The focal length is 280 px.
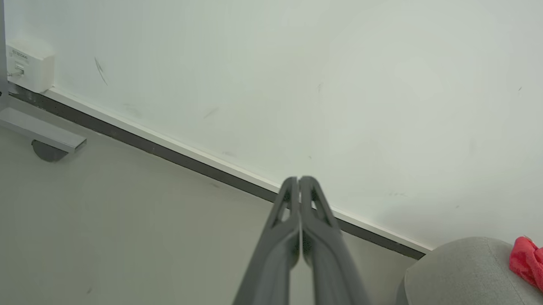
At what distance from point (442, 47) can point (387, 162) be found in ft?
0.990

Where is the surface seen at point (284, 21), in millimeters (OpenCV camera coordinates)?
(27, -267, 567)

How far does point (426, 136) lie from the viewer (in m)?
0.665

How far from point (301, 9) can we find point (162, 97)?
0.380 meters

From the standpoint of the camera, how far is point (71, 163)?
2.129 feet

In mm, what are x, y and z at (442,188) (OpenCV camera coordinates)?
(493, 103, 744)

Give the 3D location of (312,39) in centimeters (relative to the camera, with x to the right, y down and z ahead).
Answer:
(8.6, -23.8, 57.8)

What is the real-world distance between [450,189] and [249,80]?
636 millimetres

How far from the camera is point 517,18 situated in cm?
50.6

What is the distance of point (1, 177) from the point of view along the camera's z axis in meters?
0.556

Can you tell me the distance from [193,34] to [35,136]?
1.263ft

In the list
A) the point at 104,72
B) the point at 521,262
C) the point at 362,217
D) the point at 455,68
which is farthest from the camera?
the point at 362,217

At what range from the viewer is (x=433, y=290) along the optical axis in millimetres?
553

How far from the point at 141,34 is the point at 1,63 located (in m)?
0.257

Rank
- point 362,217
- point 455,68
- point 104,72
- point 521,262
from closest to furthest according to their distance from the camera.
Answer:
point 521,262, point 455,68, point 104,72, point 362,217

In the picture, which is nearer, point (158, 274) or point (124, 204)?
point (158, 274)

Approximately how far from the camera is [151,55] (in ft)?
2.072

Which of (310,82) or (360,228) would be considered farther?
(360,228)

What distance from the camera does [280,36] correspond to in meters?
0.582

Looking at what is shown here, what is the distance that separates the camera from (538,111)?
0.595 metres

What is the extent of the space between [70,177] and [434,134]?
0.856 metres

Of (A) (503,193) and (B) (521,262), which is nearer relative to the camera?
(B) (521,262)

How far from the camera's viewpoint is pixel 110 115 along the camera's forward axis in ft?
2.345
